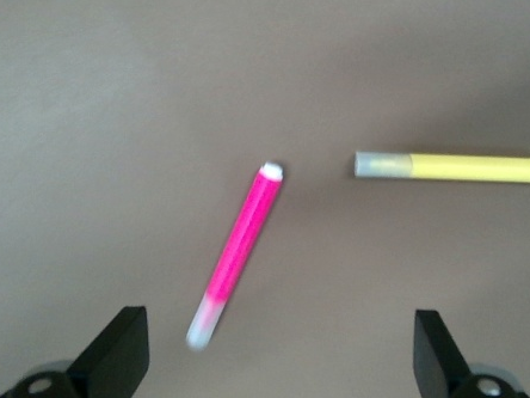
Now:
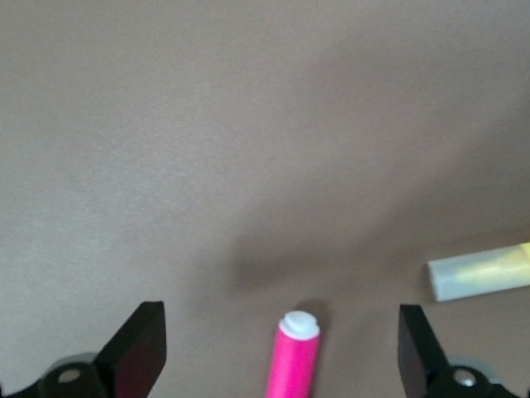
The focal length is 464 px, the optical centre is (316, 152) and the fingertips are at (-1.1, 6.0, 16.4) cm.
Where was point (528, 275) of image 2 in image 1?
[408, 171]
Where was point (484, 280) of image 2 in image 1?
[384, 169]
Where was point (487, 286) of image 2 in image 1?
[385, 173]
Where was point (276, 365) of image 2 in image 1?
[252, 193]
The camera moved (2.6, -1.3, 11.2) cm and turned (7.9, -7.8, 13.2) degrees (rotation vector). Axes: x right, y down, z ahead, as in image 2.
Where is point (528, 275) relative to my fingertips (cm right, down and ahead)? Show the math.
In image 1: (408, 171)
Lens distortion: small
Without the rotation = (408, 171) rotated by (-7.9, 7.8, -13.2) degrees = (487, 207)
Shift in y = 207 − 275 = -68 px
Pixels from centre = 207 − 152 = 55 px
Depth = (focal length × move down − pixels from centre × move ahead) ÷ shift = (464 × (-1.3) − 55 × 11.2) ÷ (-68) = (-603.2 − 616) ÷ (-68) = -1219.2 ÷ (-68) = 17.9 cm
Right of the camera = (x − centre x) × depth ÷ focal length = (528 − 316) × 17.9 ÷ 464 = 8.2 cm
Down from the camera = (y − centre y) × depth ÷ focal length = (275 − 152) × 17.9 ÷ 464 = 4.7 cm
Offset = (right, down, depth) − fingertips = (8.2, 4.7, 17.9) − (-1.1, 6.0, 16.4) = (9.3, -1.3, 1.5) cm
Between the fingers? no
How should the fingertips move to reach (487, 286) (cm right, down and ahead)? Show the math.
In image 1: (385, 173)
Lens distortion: small
Without the rotation = (385, 173) rotated by (-7.9, 7.8, -13.2) degrees = (463, 214)
Shift in y = 214 − 286 = -72 px
Pixels from centre = 214 − 152 = 62 px
Depth = (focal length × move down − pixels from centre × move ahead) ÷ shift = (464 × (-1.3) − 62 × 11.2) ÷ (-72) = (-603.2 − 694.4) ÷ (-72) = -1297.6 ÷ (-72) = 18.0 cm
Right of the camera = (x − centre x) × depth ÷ focal length = (487 − 316) × 18.0 ÷ 464 = 6.6 cm
Down from the camera = (y − centre y) × depth ÷ focal length = (286 − 152) × 18.0 ÷ 464 = 5.2 cm
Offset = (right, down, depth) − fingertips = (6.6, 5.2, 18.0) − (-1.1, 6.0, 16.4) = (7.7, -0.8, 1.6) cm
Between the fingers? no
